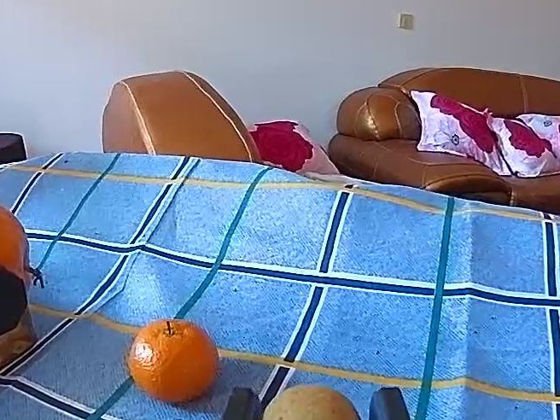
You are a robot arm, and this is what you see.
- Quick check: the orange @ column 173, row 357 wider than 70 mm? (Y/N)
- N
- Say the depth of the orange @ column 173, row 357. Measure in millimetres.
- 250 mm
